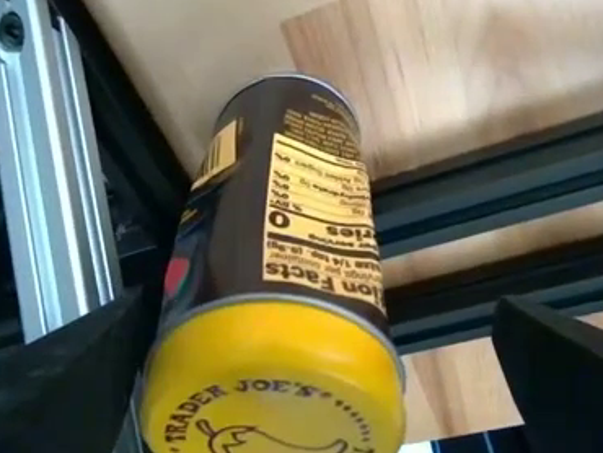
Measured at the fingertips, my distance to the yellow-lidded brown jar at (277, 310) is 19 millimeters.
